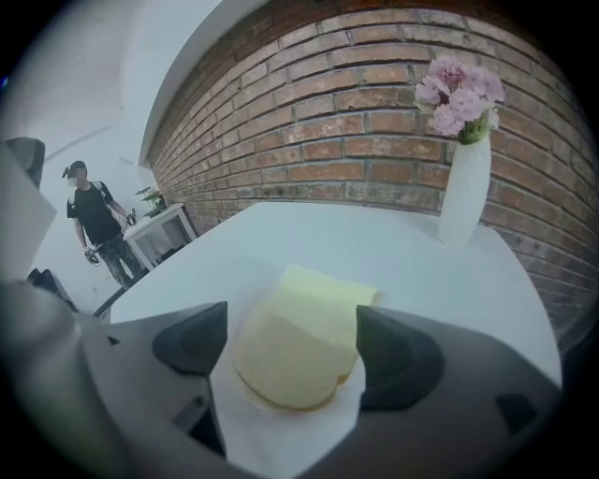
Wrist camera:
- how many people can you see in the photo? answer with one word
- one
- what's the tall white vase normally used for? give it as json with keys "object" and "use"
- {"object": "vase", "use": "holding flowers"}
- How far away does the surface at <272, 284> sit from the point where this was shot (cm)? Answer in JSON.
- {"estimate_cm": 21.1}
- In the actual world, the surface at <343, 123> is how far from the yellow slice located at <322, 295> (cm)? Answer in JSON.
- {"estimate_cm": 38.2}
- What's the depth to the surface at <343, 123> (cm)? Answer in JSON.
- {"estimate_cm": 27.9}
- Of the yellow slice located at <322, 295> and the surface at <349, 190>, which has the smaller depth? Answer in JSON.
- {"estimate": "yellow slice located at <322, 295>"}
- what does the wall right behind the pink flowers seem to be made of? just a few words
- reddish-brown bricks
